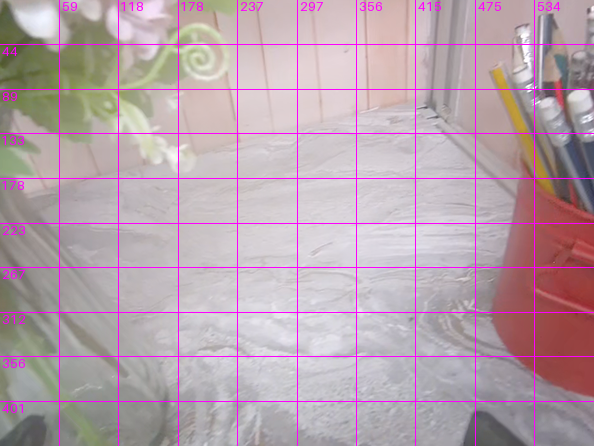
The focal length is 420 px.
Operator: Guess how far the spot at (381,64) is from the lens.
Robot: 54.6cm
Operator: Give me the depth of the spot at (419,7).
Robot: 51.6cm
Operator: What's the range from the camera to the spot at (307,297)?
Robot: 34.1cm
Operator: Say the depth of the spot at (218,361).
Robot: 30.6cm
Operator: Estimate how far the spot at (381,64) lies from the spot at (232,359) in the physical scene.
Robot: 40.2cm
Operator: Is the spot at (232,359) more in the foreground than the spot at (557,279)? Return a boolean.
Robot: false
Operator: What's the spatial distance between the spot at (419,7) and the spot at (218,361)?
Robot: 44.8cm
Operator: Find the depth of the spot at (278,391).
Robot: 28.4cm
